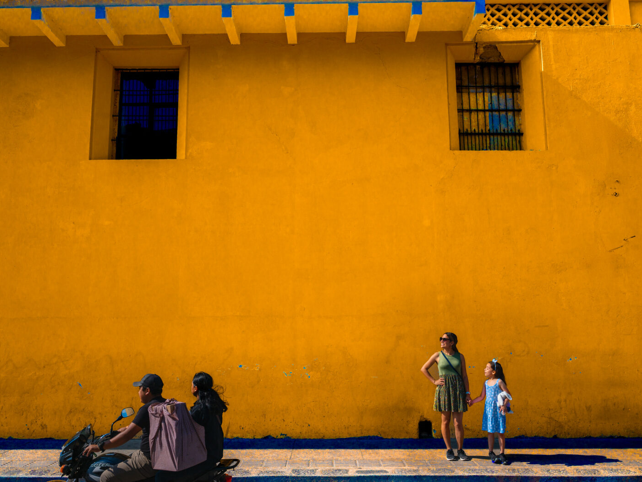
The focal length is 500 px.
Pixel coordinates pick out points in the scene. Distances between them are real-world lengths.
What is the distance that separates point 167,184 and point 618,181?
5893 millimetres

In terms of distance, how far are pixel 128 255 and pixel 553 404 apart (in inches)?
224

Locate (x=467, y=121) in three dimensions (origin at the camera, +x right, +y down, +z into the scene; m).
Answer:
(2.04, -1.66, 6.96)

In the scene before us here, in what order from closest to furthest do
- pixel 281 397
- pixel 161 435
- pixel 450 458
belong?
pixel 161 435 < pixel 450 458 < pixel 281 397

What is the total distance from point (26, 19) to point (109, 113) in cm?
144

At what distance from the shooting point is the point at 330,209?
6497 millimetres

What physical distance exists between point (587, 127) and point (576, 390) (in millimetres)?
3392

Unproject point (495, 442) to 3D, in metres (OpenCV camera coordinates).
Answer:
(2.09, 2.42, 5.99)

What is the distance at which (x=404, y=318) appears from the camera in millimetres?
6314

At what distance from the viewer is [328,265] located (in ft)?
21.0

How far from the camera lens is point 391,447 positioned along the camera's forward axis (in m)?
5.82

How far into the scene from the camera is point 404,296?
635 cm

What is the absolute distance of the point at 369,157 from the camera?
21.6 feet

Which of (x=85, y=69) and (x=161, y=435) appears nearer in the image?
(x=161, y=435)

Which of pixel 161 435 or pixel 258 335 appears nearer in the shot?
pixel 161 435

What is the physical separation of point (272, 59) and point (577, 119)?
163 inches

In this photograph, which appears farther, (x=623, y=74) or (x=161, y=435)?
(x=623, y=74)

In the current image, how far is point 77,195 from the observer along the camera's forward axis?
6538 mm

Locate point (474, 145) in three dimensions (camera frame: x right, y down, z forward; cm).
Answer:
(213, -132, 689)

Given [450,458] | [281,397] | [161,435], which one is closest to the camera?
[161,435]

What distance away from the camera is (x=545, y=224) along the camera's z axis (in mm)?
6417

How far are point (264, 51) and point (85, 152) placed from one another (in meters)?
2.75

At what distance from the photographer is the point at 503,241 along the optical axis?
6399 millimetres
